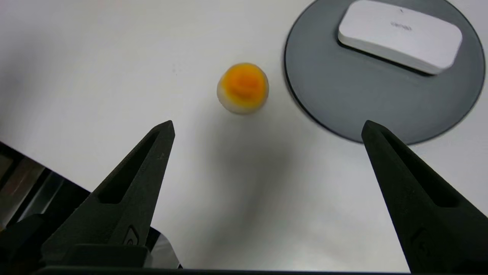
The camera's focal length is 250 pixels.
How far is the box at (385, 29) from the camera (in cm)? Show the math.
Real span ~ 13.8 cm
Opposite edges: (344, 15), (457, 54)
Span in the image = sqrt((457 - 344)**2 + (54 - 15)**2) = 120 px
Depth = focal length * real span / span in the image = 250 * 13.8 / 120 = 28.8 cm
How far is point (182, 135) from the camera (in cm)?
32.6
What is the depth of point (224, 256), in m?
0.275
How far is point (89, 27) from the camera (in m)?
0.396
